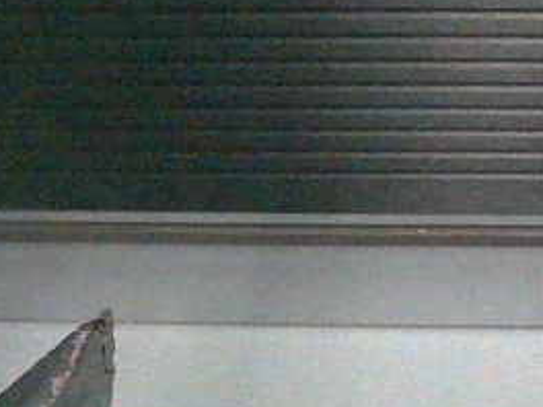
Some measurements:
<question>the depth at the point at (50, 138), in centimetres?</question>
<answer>Roughly 78.0 centimetres.</answer>
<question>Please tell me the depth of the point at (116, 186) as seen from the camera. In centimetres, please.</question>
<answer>Roughly 79.9 centimetres.</answer>
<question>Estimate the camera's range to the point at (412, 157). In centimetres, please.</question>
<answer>Roughly 74.1 centimetres.</answer>
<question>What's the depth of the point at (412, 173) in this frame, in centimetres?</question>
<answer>Roughly 75.1 centimetres.</answer>
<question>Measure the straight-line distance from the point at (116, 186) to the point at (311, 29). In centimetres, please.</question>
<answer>Roughly 24.6 centimetres.</answer>
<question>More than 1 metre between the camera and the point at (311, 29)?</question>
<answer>No.</answer>
